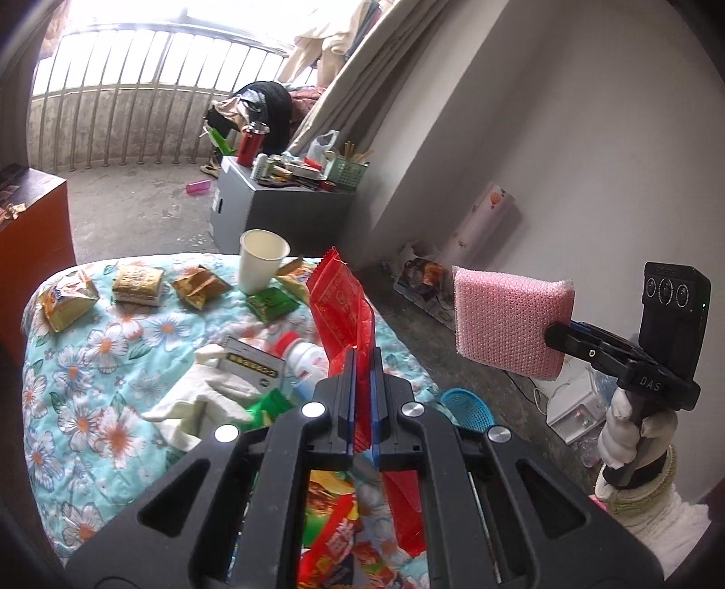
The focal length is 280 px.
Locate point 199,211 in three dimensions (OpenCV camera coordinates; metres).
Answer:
(-0.905, -0.419, 1.295)

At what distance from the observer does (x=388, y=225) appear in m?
1.483

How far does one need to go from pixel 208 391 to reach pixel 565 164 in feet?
5.994

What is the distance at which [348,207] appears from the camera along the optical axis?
1.332 meters

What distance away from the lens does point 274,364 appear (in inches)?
12.28

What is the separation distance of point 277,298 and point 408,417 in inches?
14.21

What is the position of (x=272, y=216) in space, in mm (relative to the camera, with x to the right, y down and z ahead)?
(-357, -279, 1016)

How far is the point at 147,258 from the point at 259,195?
24.81 inches

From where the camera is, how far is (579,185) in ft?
3.820

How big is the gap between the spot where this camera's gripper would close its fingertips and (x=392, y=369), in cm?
30.9

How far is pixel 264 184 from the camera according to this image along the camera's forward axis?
925mm

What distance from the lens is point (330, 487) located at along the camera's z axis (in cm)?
21.2

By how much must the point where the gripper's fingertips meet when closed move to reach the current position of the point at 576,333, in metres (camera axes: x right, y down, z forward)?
(0.148, -0.003, 0.021)

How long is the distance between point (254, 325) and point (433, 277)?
120.5 cm

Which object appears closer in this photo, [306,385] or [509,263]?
[306,385]

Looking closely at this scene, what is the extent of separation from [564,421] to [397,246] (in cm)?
152.0

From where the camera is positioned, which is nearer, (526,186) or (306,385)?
(306,385)

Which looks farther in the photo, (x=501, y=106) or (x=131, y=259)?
(x=501, y=106)

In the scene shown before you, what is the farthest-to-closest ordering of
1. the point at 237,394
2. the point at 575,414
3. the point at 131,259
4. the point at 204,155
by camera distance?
the point at 204,155
the point at 575,414
the point at 131,259
the point at 237,394

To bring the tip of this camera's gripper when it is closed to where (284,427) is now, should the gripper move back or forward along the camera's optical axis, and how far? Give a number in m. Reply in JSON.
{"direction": "back", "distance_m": 0.060}

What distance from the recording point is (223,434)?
0.065m

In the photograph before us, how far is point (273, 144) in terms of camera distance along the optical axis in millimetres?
1208

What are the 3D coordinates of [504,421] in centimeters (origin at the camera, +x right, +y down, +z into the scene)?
(68.7, 65.8, 113.6)

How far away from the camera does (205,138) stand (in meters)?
1.643

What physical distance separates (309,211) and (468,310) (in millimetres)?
1078

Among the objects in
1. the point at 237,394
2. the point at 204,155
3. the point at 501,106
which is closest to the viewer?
the point at 237,394

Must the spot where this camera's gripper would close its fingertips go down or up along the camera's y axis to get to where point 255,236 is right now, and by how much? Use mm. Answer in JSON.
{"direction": "up", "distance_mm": 111}
